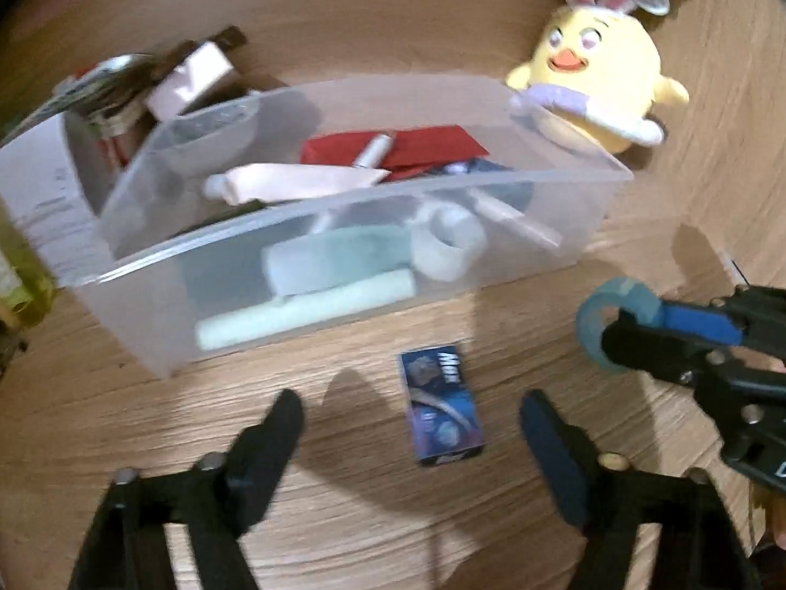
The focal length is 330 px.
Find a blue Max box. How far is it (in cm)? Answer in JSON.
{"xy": [446, 429], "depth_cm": 12.7}
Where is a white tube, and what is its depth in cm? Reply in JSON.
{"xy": [229, 329], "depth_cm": 13.4}
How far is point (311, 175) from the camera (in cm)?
16.9
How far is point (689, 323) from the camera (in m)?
0.102
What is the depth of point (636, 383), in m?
0.148
